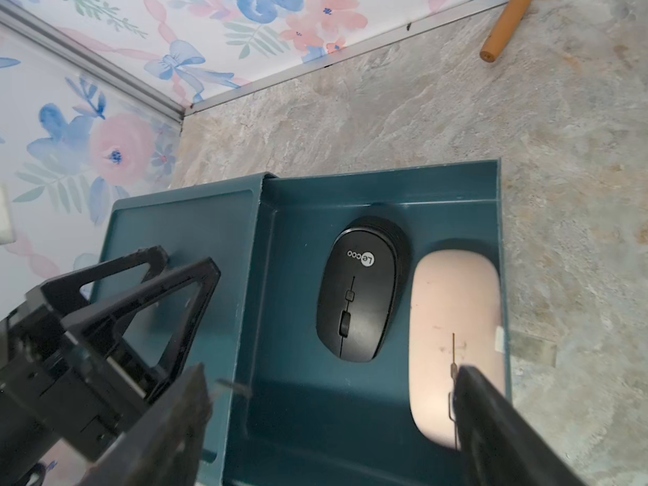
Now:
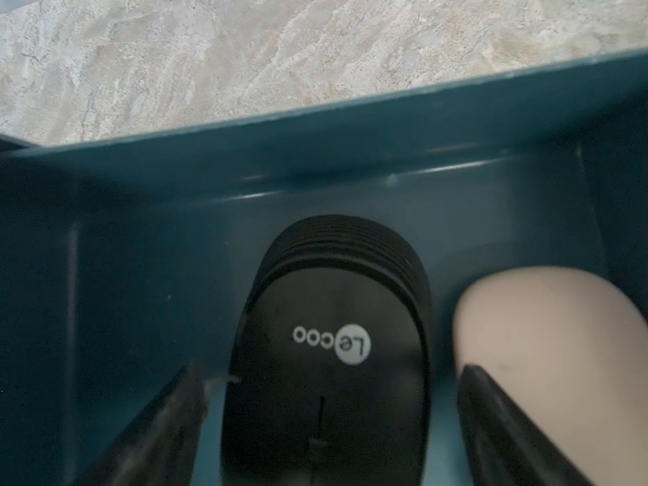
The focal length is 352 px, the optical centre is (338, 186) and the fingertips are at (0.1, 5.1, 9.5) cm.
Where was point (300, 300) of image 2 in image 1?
[350, 241]
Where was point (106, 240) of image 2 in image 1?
[283, 221]
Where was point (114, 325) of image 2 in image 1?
[282, 256]
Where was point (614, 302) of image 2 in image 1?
[483, 266]
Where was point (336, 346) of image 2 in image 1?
[361, 259]
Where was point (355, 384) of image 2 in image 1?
[367, 273]
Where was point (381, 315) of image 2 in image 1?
[379, 250]
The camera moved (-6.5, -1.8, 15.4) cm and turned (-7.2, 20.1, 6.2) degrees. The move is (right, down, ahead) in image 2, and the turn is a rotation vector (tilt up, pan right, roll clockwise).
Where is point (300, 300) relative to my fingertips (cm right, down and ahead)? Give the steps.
Same point in image 1: (350, 241)
Lens distortion: small
Without the rotation = (350, 241) rotated by (7.2, -20.1, -6.2) degrees = (227, 203)
Shift in y = 203 - 300 = -97 px
Pixels from centre = 203 - 186 = 17 px
Depth = (focal length * move down - pixels from centre * move ahead) / shift = (352 * (-1.8) - 17 * 15.4) / (-97) = (-633.6 - 261.8) / (-97) = -895.4 / (-97) = 9.2 cm
Right of the camera ~ -1.0 cm
Down from the camera ~ 2.8 cm
From the fingertips = (right, down, depth) - fingertips = (-1.0, 2.8, 9.2) - (0.1, 5.1, 9.5) = (-1.1, -2.3, -0.3) cm
Between the fingers? no
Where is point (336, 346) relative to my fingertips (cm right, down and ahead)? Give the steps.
Same point in image 1: (361, 259)
Lens distortion: small
Without the rotation = (361, 259) rotated by (7.2, -20.1, -6.2) degrees = (241, 219)
Shift in y = 219 - 346 = -127 px
Pixels from centre = 219 - 186 = 33 px
Depth = (focal length * move down - pixels from centre * move ahead) / shift = (352 * (-1.8) - 33 * 15.4) / (-127) = (-633.6 - 508.2) / (-127) = -1141.8 / (-127) = 9.0 cm
Right of the camera ~ -0.1 cm
Down from the camera ~ 3.8 cm
From the fingertips = (right, down, depth) - fingertips = (-0.1, 3.8, 9.0) - (0.1, 5.1, 9.5) = (-0.2, -1.3, -0.5) cm
Between the fingers? maybe
